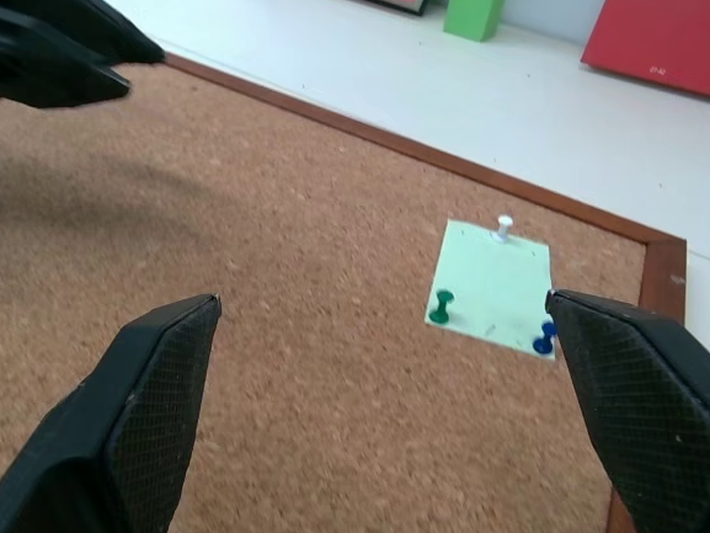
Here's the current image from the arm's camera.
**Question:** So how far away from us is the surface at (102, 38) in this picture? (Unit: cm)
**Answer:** It's about 18.8 centimeters away.

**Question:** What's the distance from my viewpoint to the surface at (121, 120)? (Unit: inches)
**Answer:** About 11.2 inches from the camera.

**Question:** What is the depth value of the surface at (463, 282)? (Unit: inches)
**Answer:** About 8.5 inches.

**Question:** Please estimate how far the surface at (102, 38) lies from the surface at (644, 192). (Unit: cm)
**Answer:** 33.4 centimeters

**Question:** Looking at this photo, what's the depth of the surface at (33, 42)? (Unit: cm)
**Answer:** 16.1 centimeters.

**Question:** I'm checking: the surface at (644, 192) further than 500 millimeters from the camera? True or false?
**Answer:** false

